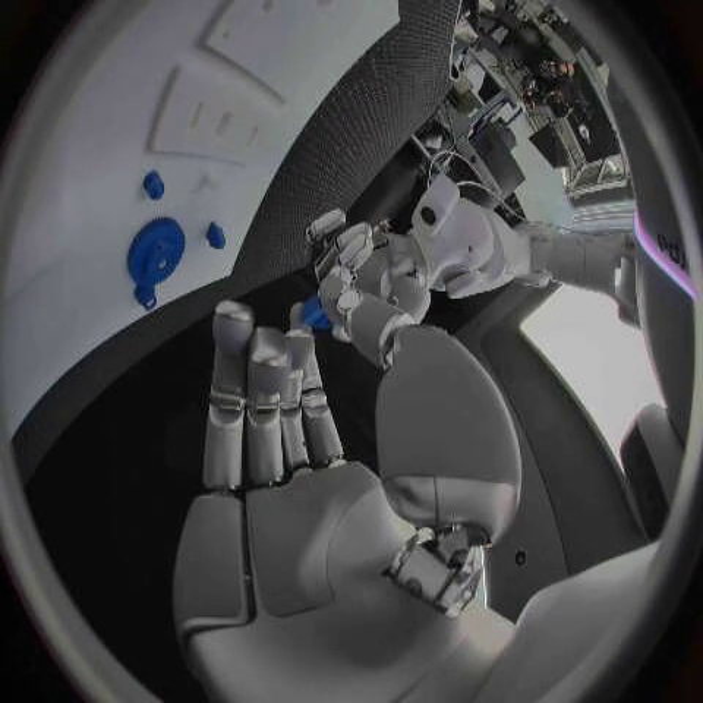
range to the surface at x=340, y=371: 1.26 m
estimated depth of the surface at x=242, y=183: 0.17 m
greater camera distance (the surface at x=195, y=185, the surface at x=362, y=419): the surface at x=362, y=419
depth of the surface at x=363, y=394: 1.33 m
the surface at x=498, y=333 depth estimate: 1.94 m
